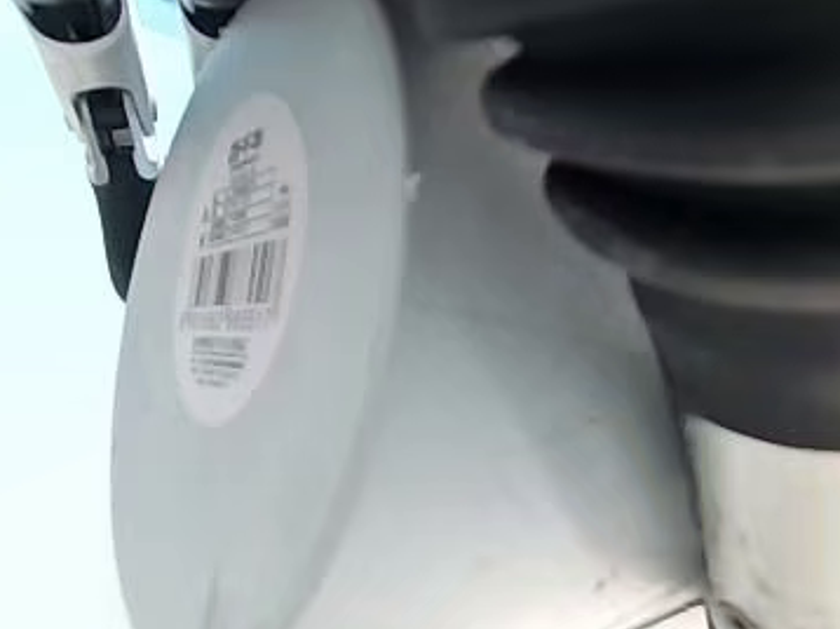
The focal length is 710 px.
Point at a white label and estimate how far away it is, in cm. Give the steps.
Pixel: (242, 252)
Edges: (206, 421), (275, 99)
Size in pixels = sqrt((275 - 206)^2 + (421 - 99)^2) = 329 px
Real size ≈ 3.9 cm
Depth = focal length * real size / size in pixels = 710 * 3.9 / 329 = 8.4 cm
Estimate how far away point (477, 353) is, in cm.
6.9
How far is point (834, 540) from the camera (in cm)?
7.2
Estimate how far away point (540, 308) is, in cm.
7.2
